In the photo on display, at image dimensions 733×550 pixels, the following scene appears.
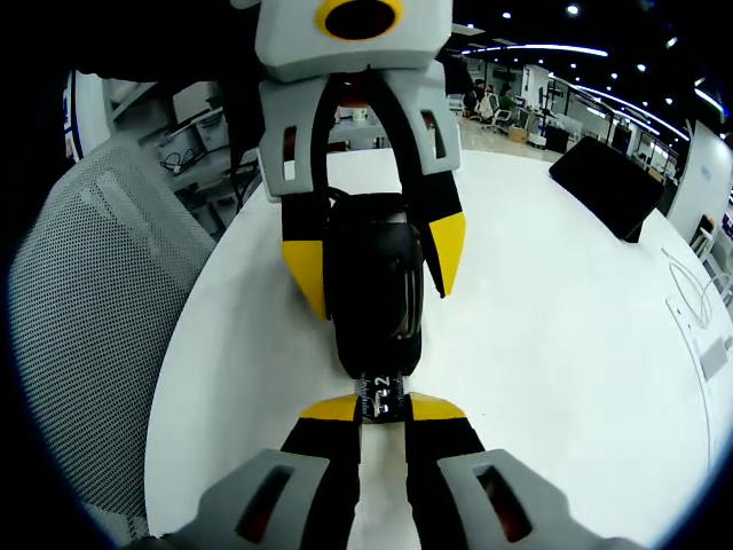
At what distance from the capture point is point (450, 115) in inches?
3.83

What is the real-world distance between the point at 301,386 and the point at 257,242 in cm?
17.0

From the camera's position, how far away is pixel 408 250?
3.90 inches

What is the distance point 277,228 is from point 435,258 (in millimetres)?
195

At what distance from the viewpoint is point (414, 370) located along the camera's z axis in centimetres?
13.8

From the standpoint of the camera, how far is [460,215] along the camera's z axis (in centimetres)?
11.9

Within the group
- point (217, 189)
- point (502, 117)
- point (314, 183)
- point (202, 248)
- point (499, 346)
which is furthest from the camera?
point (502, 117)

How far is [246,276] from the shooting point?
202 millimetres

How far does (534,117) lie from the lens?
9.426 ft

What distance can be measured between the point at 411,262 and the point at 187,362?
181mm

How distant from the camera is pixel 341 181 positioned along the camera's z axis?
12.87 inches

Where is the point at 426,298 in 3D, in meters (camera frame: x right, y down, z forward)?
(0.038, 0.012, 0.176)

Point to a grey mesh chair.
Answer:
(91, 299)

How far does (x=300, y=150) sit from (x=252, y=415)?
15.0 cm

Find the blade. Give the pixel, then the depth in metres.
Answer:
(383, 395), 0.115 metres

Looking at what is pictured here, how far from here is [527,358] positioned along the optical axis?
0.443 feet

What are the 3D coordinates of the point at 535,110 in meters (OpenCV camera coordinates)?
(3.133, -3.344, 3.055)

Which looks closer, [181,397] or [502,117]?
[181,397]

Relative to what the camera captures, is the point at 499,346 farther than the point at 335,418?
Yes
